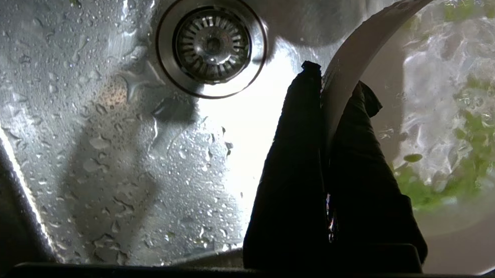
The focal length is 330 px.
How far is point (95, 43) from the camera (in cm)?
34.0
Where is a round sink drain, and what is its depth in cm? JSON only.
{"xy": [210, 36], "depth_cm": 37.0}
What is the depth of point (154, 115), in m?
0.379
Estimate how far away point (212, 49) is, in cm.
37.5
